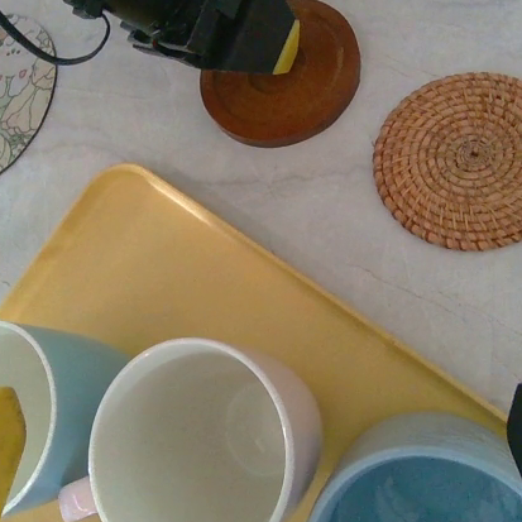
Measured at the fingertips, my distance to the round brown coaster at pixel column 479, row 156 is 9 in.
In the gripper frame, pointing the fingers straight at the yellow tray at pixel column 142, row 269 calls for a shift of 3 in to the left and 4 in down.
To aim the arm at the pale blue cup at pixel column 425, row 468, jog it 3 in to the right and 5 in down.
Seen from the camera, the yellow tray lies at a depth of 13 in.
